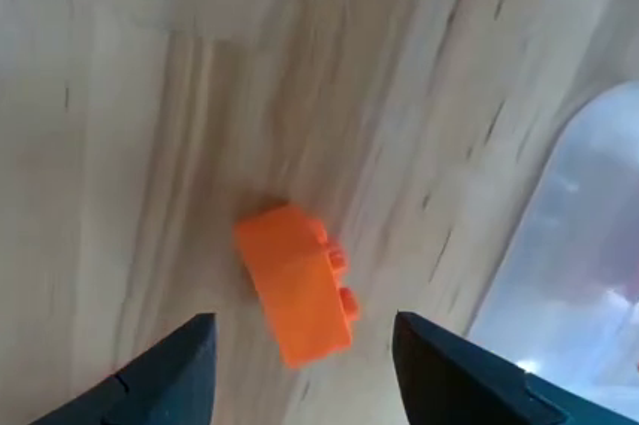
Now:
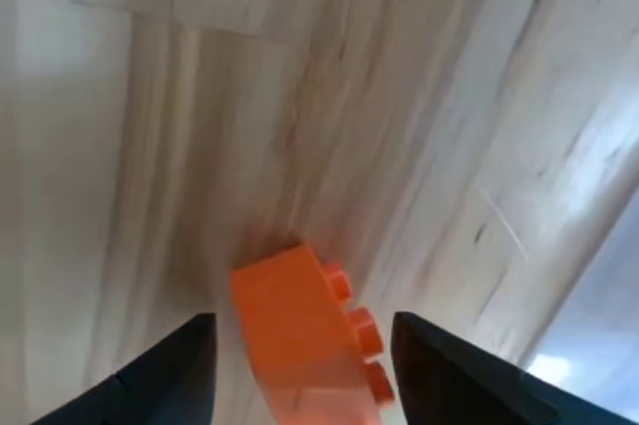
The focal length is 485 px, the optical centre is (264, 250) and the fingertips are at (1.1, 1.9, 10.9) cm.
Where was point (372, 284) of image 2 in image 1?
[345, 238]
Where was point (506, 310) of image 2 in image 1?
[455, 269]
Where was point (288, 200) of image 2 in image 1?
[277, 168]
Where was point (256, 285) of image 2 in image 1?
[254, 234]
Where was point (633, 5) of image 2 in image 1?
[521, 24]
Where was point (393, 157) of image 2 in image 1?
[354, 137]
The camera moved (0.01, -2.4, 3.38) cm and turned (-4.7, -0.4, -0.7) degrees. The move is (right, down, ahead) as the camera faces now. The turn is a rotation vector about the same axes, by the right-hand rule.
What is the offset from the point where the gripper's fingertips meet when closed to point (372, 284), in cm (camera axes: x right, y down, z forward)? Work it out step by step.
In image 1: (345, 238)
Lens distortion: small
Without the rotation = (345, 238) rotated by (4.7, 0.4, 0.7) degrees = (349, 199)
Disparity in y = 199 - 284 = -85 px
Pixels from centre = 199 - 250 = -51 px
Depth = (focal length * move down - pixels from centre * move ahead) / disparity = (485 * (-2.4) - (-51) * 3.38) / (-85) = (-1164 - (-172.38)) / (-85) = -991.62 / (-85) = 11.7 cm
Right of the camera = (x - centre x) * depth / focal length = (372 - 264) * 11.7 / 485 = 2.6 cm
Down from the camera = (y - centre y) * depth / focal length = (284 - 250) * 11.7 / 485 = 0.8 cm
From the fingertips = (right, down, depth) - fingertips = (2.6, 0.8, 11.7) - (1.1, 1.9, 10.9) = (1.5, -1.1, 0.8) cm
Would the fingertips close on that exact spot? maybe
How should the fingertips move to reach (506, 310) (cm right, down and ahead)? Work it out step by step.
In image 1: (455, 269)
Lens distortion: small
Without the rotation = (455, 269) rotated by (4.7, 0.4, 0.7) degrees = (459, 232)
Disparity in y = 232 - 310 = -78 px
Pixels from centre = 232 - 250 = -18 px
Depth = (focal length * move down - pixels from centre * move ahead) / disparity = (485 * (-2.4) - (-18) * 3.38) / (-78) = (-1164 - (-60.84)) / (-78) = -1103.16 / (-78) = 14.1 cm
Right of the camera = (x - centre x) * depth / focal length = (506 - 264) * 14.1 / 485 = 7.0 cm
Down from the camera = (y - centre y) * depth / focal length = (310 - 250) * 14.1 / 485 = 1.7 cm
From the fingertips = (right, down, depth) - fingertips = (7.0, 1.7, 14.1) - (1.1, 1.9, 10.9) = (5.9, -0.2, 3.2) cm
Would the fingertips close on that exact spot? no
